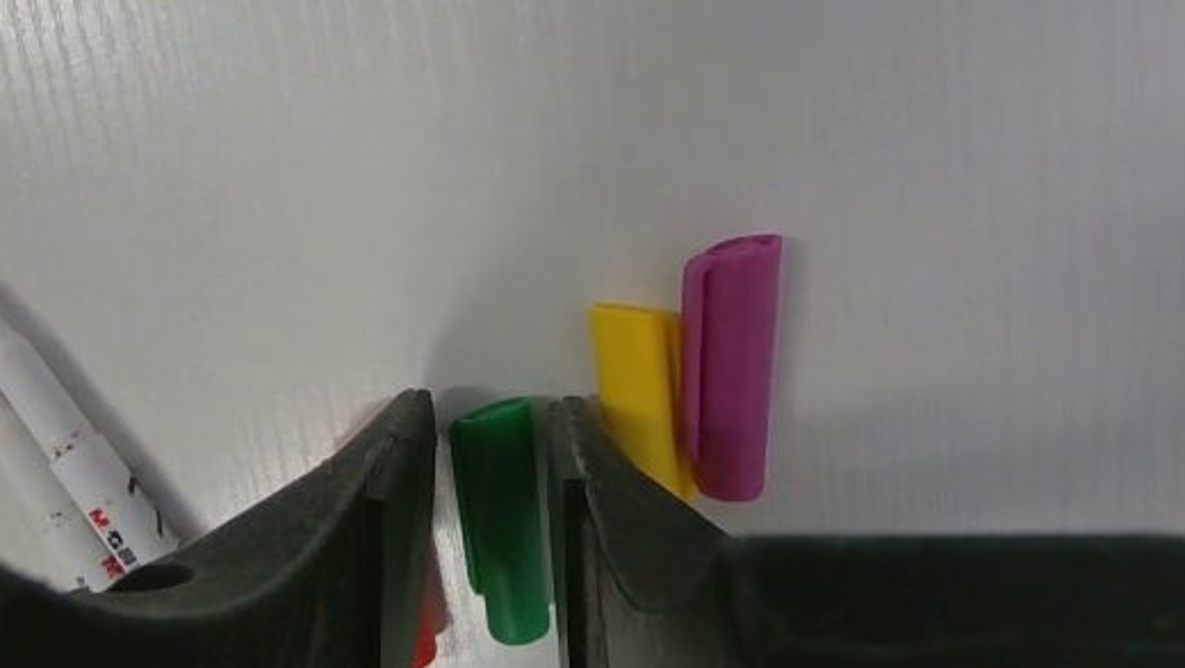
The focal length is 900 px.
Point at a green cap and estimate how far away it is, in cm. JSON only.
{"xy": [495, 468], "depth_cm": 14.5}
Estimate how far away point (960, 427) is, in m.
0.145
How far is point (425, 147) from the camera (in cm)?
14.4
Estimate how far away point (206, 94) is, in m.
0.146
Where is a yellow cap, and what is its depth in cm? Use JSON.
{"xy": [636, 338], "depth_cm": 13.8}
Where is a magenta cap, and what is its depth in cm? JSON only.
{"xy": [728, 292], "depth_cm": 13.6}
